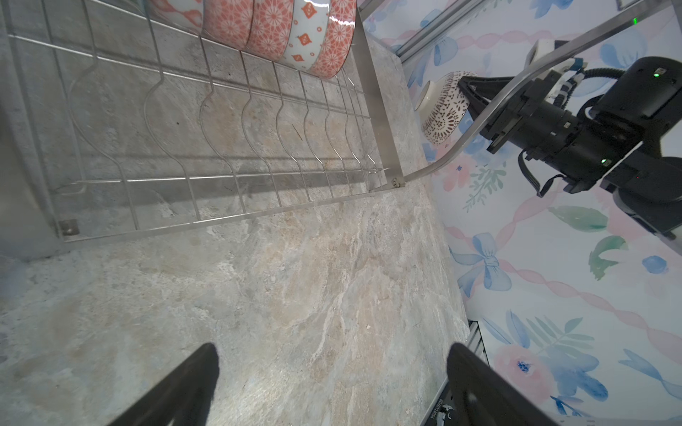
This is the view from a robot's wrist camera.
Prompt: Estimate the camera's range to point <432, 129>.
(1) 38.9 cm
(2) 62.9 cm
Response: (1)

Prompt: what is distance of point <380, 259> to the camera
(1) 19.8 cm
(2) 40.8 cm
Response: (2)

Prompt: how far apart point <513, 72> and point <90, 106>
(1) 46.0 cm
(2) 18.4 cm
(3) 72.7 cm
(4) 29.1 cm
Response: (3)

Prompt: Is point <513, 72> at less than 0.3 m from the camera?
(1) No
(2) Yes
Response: (1)

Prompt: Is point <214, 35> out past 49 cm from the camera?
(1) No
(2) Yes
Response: (1)

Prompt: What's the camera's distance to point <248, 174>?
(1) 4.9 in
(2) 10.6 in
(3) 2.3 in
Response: (2)

